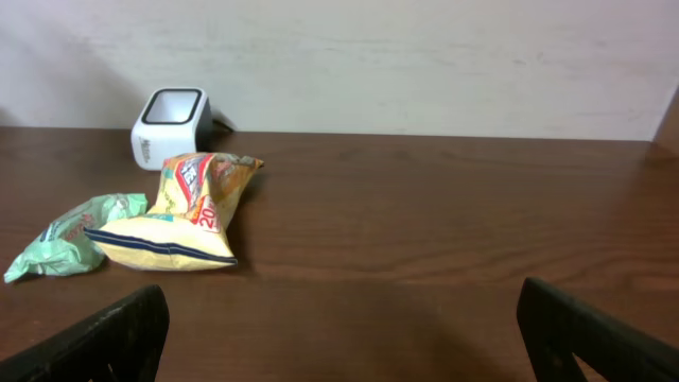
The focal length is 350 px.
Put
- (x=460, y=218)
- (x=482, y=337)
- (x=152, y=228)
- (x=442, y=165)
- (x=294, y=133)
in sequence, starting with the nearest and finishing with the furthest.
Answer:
(x=482, y=337)
(x=152, y=228)
(x=460, y=218)
(x=442, y=165)
(x=294, y=133)

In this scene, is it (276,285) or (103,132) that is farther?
(103,132)

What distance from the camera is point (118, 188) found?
0.449 meters

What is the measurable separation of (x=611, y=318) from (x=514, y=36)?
0.575 metres

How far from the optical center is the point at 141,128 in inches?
18.39

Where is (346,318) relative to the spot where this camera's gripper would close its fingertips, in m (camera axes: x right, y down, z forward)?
(0.008, 0.072, 0.189)

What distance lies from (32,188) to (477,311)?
1.808 feet

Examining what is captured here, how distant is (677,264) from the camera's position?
34.3 centimetres

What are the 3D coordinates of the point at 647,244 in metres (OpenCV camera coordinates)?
(0.336, 0.059, 0.368)

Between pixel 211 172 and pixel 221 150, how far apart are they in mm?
218

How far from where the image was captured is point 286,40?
0.539 metres

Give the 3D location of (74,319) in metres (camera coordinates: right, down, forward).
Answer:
(-0.214, 0.106, 0.278)

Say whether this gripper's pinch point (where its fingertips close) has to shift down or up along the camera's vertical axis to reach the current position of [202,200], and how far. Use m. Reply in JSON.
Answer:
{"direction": "up", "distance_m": 0.025}

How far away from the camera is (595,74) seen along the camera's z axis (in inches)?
21.94

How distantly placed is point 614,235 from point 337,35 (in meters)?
0.451

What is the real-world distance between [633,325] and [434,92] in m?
0.413

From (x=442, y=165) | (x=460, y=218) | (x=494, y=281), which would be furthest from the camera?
(x=442, y=165)

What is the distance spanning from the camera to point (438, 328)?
0.907 ft

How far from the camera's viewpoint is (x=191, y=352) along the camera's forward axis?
256 millimetres

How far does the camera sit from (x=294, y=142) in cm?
57.8

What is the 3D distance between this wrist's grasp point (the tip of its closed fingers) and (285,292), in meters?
0.224

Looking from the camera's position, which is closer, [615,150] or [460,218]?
[460,218]

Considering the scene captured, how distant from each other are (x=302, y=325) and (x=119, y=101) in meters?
0.542

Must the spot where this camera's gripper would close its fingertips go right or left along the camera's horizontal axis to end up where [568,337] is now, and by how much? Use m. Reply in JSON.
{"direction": "right", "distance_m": 0.051}

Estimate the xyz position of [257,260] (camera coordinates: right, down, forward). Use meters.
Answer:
(-0.078, 0.070, 0.341)

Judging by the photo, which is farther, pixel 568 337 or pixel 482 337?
pixel 482 337

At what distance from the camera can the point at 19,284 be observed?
1.012ft
